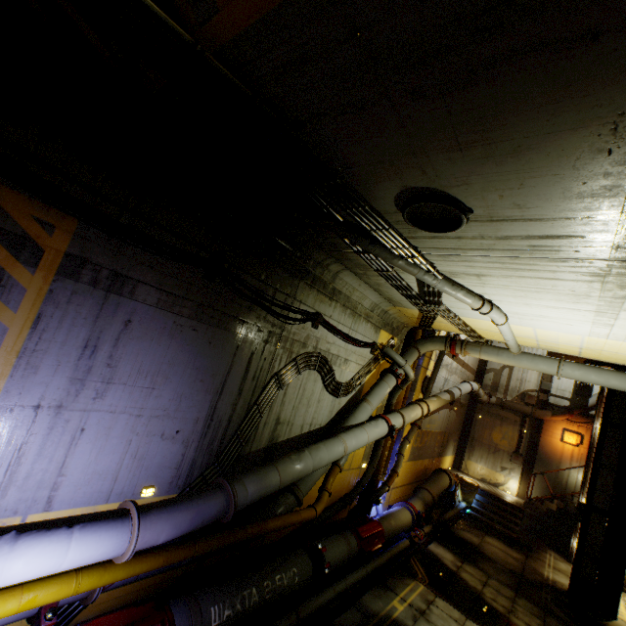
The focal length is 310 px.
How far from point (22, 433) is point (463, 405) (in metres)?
20.4

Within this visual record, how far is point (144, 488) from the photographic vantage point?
495 cm

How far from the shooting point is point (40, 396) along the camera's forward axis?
383cm

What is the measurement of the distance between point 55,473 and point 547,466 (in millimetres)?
21548

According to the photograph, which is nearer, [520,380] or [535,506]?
[535,506]

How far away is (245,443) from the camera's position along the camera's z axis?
6.45 m

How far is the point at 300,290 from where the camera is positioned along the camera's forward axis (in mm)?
6949

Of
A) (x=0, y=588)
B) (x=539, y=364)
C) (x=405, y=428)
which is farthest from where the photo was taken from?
(x=405, y=428)

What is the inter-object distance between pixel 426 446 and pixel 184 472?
13016 mm

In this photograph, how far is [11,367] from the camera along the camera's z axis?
3.59 meters

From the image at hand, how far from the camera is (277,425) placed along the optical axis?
707 cm

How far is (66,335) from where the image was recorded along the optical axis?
3.92 metres

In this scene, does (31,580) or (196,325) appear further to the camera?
(196,325)

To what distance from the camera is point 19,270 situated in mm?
3512

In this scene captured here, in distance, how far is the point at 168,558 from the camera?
14.0ft

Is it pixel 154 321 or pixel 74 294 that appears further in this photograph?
pixel 154 321

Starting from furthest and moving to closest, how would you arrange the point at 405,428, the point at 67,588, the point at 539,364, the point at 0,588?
the point at 405,428, the point at 539,364, the point at 67,588, the point at 0,588

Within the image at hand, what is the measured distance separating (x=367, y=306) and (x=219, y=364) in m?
4.87

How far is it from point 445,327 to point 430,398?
3058 millimetres

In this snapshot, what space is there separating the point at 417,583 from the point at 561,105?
1097 centimetres

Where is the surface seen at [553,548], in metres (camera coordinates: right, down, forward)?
(11.35, 11.12, 14.80)

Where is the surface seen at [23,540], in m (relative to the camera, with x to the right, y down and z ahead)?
(-2.79, 2.20, 3.02)

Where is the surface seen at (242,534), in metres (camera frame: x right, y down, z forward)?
(-1.19, 3.73, 5.27)
